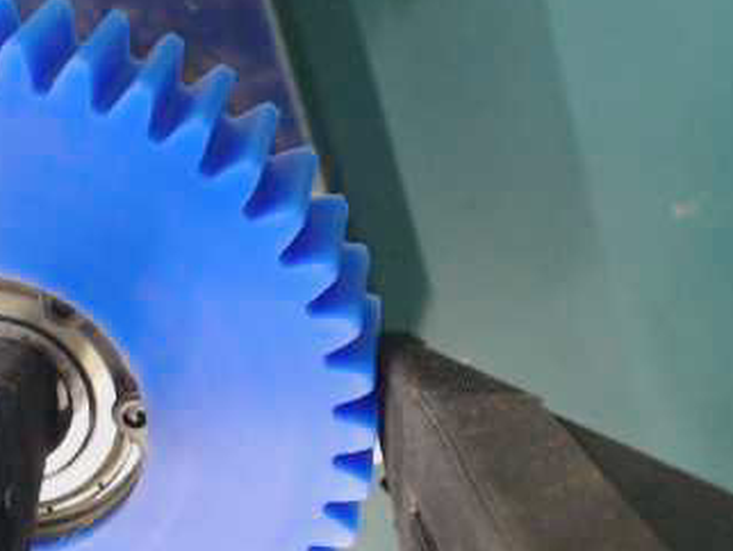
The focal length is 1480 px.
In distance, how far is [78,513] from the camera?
16.0cm

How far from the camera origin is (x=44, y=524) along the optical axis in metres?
0.16

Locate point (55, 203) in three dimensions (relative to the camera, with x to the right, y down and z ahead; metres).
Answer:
(-0.031, -0.007, 0.145)

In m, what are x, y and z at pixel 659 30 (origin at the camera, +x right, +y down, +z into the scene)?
(0.045, -0.038, 0.238)

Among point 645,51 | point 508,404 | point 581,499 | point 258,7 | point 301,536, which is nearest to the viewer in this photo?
point 581,499

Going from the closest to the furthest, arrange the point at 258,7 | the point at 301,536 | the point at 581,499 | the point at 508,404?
the point at 581,499
the point at 508,404
the point at 301,536
the point at 258,7

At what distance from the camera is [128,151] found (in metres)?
0.14

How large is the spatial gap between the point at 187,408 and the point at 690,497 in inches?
2.57

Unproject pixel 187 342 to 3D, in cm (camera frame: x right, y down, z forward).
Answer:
(-1.8, 0.7, 15.2)

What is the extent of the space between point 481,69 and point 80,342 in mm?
106

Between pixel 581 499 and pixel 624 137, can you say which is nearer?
pixel 581 499

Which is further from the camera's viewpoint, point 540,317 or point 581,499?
point 540,317

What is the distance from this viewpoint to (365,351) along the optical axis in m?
0.16

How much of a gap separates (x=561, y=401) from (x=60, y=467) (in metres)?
0.12

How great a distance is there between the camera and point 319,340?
0.15m

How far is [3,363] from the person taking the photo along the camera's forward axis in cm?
13.7

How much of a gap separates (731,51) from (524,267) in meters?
0.05

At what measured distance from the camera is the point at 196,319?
0.15m

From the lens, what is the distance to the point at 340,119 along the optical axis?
24.4 cm

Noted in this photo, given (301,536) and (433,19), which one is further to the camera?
(433,19)

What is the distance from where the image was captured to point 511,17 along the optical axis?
0.780ft

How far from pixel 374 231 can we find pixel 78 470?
10.2cm

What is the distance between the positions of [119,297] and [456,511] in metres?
0.05
